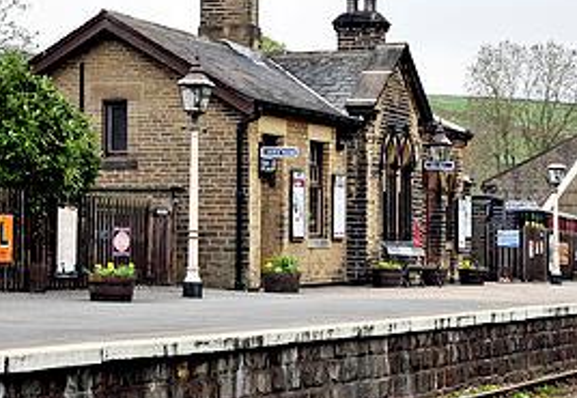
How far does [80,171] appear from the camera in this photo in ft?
80.6

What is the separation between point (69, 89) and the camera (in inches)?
1133

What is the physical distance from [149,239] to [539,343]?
328 inches

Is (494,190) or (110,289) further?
(494,190)

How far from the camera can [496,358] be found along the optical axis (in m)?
19.2

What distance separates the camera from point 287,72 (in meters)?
34.0

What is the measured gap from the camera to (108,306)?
19.7 metres

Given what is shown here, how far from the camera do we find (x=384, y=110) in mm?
34028

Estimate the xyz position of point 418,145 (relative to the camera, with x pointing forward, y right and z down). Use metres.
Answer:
(35.81, 2.78, -1.16)

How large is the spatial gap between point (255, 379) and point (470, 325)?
18.1ft

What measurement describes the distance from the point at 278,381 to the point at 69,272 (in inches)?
434

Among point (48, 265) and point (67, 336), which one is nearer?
point (67, 336)

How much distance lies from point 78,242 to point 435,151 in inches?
495

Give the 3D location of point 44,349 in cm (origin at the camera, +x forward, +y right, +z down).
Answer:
(994, -147, 91)

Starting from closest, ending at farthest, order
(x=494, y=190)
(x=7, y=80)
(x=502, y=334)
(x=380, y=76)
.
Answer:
(x=502, y=334)
(x=7, y=80)
(x=380, y=76)
(x=494, y=190)

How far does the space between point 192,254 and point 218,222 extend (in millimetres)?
5095

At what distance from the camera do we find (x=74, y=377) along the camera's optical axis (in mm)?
10354

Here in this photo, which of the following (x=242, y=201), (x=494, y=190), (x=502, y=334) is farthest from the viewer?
(x=494, y=190)

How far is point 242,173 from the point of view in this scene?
28038 mm

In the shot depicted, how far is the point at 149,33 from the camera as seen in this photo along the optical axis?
28264mm

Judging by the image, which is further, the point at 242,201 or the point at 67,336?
the point at 242,201

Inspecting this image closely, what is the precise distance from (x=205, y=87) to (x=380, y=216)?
36.9 feet

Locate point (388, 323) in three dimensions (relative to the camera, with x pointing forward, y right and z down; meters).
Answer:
(15.32, 0.91, 1.14)
